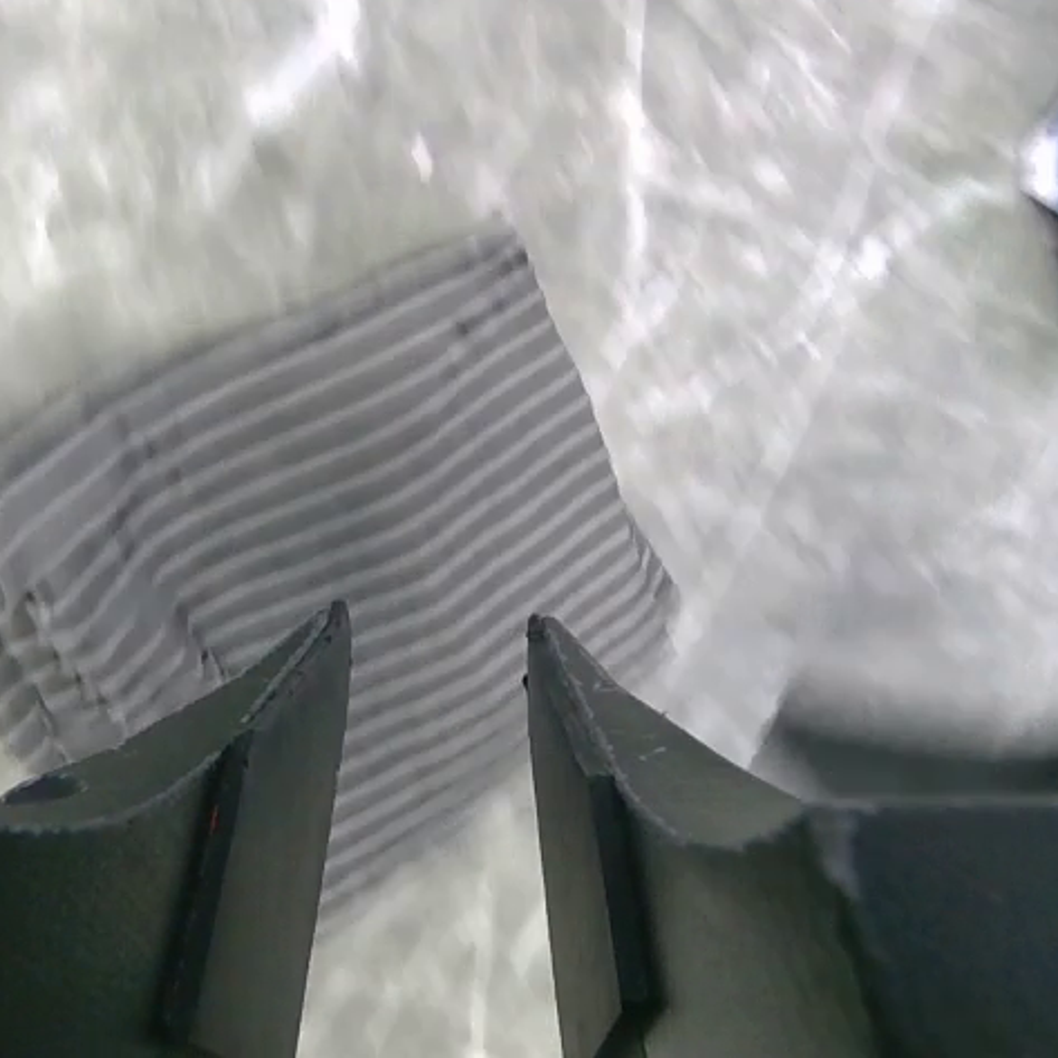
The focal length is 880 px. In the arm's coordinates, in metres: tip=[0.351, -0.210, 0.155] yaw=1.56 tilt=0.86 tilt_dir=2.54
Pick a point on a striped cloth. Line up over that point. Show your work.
Striped cloth: pixel (388, 448)
Spot straight below the gripper: (204, 505)
Gap right in the image ≈ 0.062 m
Gap up in the image ≈ 0.015 m
Image right, in the arm's axes = (cos(yaw), sin(yaw)) = (cos(1.56), sin(1.56)) = (0.011, 1.000)
Image up, in the arm's axes = (-sin(yaw), cos(yaw)) = (-1.000, 0.011)
Move = gap right * image right + gap up * image up = 0.062 * (0.011, 1.000) + 0.015 * (-1.000, 0.011) = (-0.014, 0.062) m
Goal = tip + move = (0.351, -0.210) + (-0.014, 0.062) = (0.337, -0.148) m
Distance to move = sqrt((-0.014)^2 + 0.062^2) = 0.064 m
Already lined up (within 0.02 m)? 0.064 >= 0.02, so no
